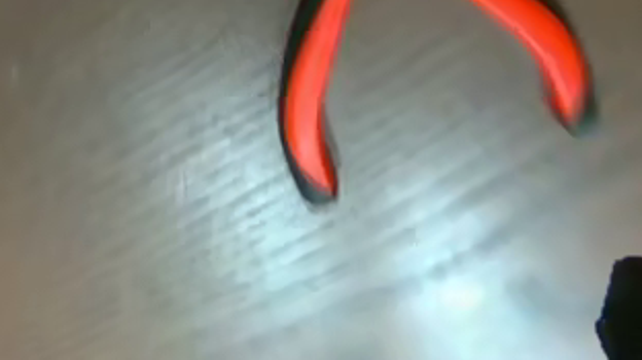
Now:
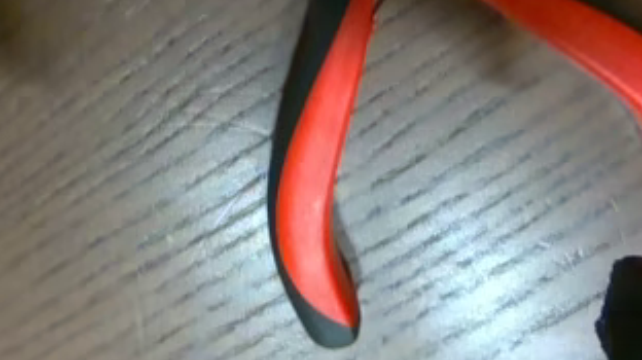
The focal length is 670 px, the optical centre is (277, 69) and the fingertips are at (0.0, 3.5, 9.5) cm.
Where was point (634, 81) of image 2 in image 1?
[528, 29]
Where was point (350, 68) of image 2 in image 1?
[339, 14]
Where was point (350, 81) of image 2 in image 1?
[338, 23]
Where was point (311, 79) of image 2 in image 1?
[311, 21]
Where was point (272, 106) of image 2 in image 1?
[283, 39]
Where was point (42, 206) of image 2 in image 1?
[117, 104]
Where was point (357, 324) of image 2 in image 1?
[336, 197]
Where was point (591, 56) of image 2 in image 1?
[499, 9]
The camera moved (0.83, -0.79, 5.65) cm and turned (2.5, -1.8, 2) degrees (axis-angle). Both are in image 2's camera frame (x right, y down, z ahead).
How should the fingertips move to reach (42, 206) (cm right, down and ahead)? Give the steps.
Match in image 1: (117, 104)
Lens distortion: small
Corrected for the turn = (117, 104) rotated by (-2.5, 1.8, -2) degrees = (140, 138)
Shift in x = 140 - 42 = 98 px
Pixels from centre = 140 - 277 = -137 px
Depth = (focal length × move right - pixels from centre × move ahead) / shift = (670 × 0.83 - (-137) × 5.65) / 98 = (556.1 - (-774.05)) / 98 = 1330.15 / 98 = 13.6 cm
Right of the camera = (x - centre x) × depth / focal length = (42 - 277) × 13.6 / 670 = -4.8 cm
Down from the camera = (y - centre y) × depth / focal length = (206 - 69) × 13.6 / 670 = 2.8 cm
From the fingertips = (right, down, depth) - fingertips = (-4.8, 2.8, 13.6) - (0.0, 3.5, 9.5) = (-4.8, -0.7, 4.1) cm
Between the fingers? no
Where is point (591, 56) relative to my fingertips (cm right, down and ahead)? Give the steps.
Match in image 1: (499, 9)
Lens distortion: small
Corrected for the turn = (499, 9) rotated by (-2.5, 1.8, -2) degrees = (520, 30)
Shift in x = 520 - 591 = -71 px
Pixels from centre = 520 - 277 = 243 px
Depth = (focal length × move right - pixels from centre × move ahead) / shift = (670 × 0.83 - 243 × 5.65) / (-71) = (556.1 - 1372.95) / (-71) = -816.85 / (-71) = 11.5 cm
Right of the camera = (x - centre x) × depth / focal length = (591 - 277) × 11.5 / 670 = 5.4 cm
Down from the camera = (y - centre y) × depth / focal length = (56 - 69) × 11.5 / 670 = -0.2 cm
From the fingertips = (right, down, depth) - fingertips = (5.4, -0.2, 11.5) - (0.0, 3.5, 9.5) = (5.4, -3.7, 2.0) cm
Between the fingers? no
